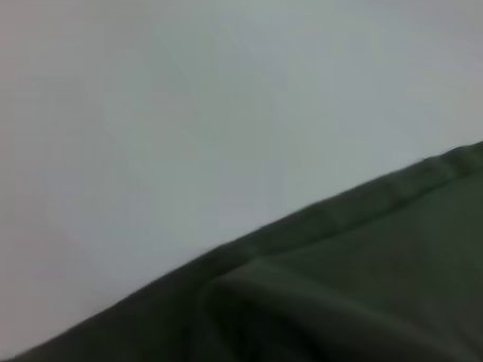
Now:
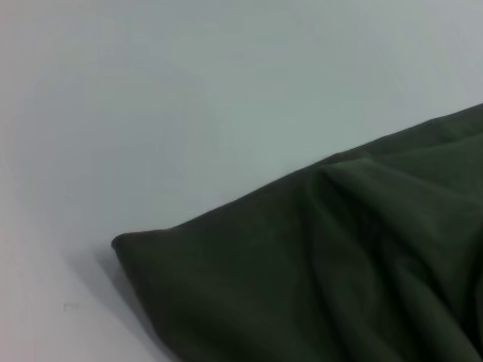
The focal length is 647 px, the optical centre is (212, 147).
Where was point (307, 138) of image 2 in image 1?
[190, 230]
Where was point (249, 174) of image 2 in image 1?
[124, 275]
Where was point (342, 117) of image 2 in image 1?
[226, 204]
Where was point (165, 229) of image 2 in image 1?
[23, 353]
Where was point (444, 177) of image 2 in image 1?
[322, 275]
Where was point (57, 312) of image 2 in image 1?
out of view
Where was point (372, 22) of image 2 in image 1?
[264, 96]
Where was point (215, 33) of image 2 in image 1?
[100, 109]
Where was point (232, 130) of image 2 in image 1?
[110, 223]
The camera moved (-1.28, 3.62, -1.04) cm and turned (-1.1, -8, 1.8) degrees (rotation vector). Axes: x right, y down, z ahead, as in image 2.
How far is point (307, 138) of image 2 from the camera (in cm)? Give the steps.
In image 1: (190, 230)
Lens distortion: small
Without the rotation = (190, 230) rotated by (1.1, 8, -1.8) degrees = (283, 217)
Shift in y = 217 - 138 = 79 px
Pixels from centre = 217 - 147 = 70 px
Depth = (focal length * move down - pixels from centre * move ahead) / shift = (647 * 3.62 - 70 * (-1.04)) / 79 = (2342.14 - (-72.8)) / 79 = 2414.94 / 79 = 30.6 cm
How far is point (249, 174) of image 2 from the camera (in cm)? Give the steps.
In image 1: (124, 275)
Lens distortion: small
Without the rotation = (124, 275) rotated by (1.1, 8, -1.8) degrees = (219, 262)
Shift in y = 262 - 174 = 88 px
Pixels from centre = 262 - 147 = 115 px
Depth = (focal length * move down - pixels from centre * move ahead) / shift = (647 * 3.62 - 115 * (-1.04)) / 88 = (2342.14 - (-119.6)) / 88 = 2461.74 / 88 = 28.0 cm
